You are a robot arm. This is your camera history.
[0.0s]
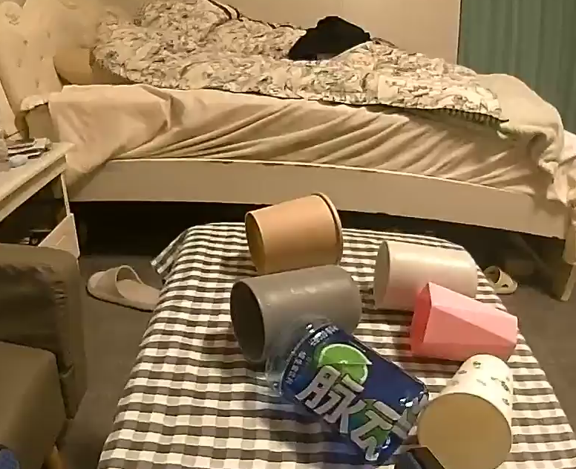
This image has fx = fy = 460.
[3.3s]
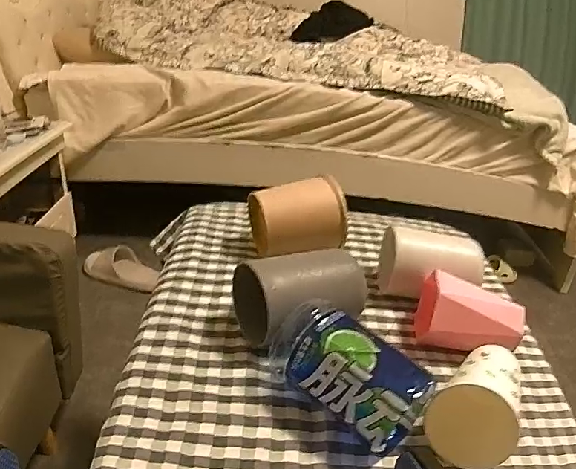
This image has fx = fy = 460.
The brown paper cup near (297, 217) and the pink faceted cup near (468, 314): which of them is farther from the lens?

brown paper cup

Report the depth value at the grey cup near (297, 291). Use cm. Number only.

35.6

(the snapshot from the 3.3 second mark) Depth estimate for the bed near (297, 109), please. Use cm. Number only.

131.9

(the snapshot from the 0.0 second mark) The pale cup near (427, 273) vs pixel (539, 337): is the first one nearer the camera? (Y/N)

Y.

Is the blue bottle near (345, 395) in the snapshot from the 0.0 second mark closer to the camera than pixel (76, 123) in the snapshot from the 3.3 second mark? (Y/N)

Y.

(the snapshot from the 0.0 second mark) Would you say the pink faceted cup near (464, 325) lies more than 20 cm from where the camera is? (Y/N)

Y.

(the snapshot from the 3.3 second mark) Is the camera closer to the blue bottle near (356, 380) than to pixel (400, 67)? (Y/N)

Y.

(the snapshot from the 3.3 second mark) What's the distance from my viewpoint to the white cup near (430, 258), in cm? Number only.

43.4

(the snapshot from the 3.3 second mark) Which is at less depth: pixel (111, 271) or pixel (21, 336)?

pixel (21, 336)

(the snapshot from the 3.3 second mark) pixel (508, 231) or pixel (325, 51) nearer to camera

pixel (325, 51)

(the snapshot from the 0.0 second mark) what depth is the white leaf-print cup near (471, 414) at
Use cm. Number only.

27.8

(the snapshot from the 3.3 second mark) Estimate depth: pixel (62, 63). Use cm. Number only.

152.7

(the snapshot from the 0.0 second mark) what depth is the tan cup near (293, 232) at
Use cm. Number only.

49.0

